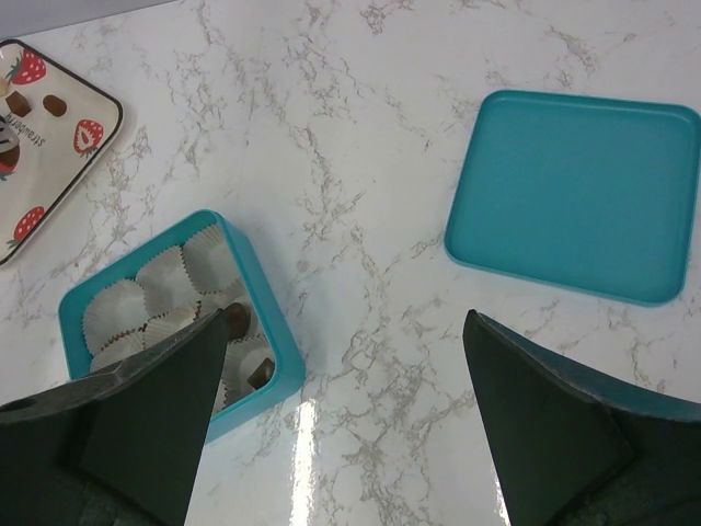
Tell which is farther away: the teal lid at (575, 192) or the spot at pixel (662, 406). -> teal lid at (575, 192)
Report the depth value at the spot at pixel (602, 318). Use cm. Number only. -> 33.7
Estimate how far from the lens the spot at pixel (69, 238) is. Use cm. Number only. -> 51.2
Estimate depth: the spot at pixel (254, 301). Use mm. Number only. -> 357
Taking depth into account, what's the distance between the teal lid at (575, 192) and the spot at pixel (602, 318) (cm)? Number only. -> 11.3
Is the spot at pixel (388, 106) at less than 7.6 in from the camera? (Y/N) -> N
